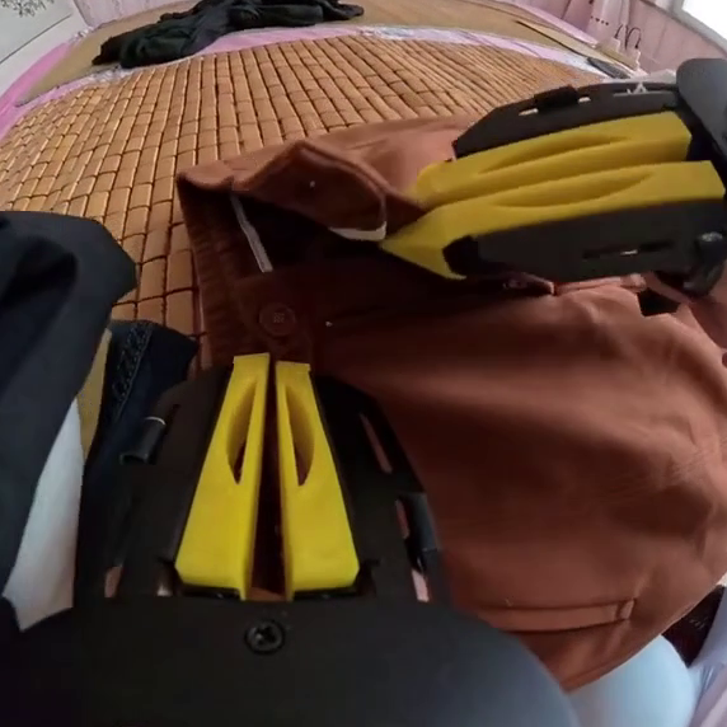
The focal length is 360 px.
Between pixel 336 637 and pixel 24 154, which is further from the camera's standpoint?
pixel 24 154

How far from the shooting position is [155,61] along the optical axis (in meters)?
0.568

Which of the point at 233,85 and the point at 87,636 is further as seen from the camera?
the point at 233,85

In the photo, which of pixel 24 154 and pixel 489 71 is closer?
pixel 24 154

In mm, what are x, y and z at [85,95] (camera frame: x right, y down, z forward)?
(-570, -603, 485)

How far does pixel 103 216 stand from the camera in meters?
0.308

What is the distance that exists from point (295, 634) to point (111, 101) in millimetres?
837

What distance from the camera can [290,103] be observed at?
0.446 m

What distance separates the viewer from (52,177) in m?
0.341

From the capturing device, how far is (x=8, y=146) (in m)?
0.397

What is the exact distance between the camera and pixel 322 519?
7.2 centimetres

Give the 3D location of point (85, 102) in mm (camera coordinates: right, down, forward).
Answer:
(-543, -560, 468)

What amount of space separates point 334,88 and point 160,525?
631 millimetres

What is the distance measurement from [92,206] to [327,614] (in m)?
0.465

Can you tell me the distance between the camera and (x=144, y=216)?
30.9cm

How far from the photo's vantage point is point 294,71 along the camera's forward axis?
1.679 feet

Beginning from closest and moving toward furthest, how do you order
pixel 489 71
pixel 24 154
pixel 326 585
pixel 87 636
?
1. pixel 87 636
2. pixel 326 585
3. pixel 24 154
4. pixel 489 71

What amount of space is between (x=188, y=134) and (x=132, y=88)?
337mm

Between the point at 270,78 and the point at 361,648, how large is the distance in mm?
718

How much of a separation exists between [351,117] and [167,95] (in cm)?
35.2

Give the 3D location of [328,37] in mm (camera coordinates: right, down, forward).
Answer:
(-33, -767, 638)

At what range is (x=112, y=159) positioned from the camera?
1.183 feet

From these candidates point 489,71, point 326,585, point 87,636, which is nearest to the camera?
point 87,636
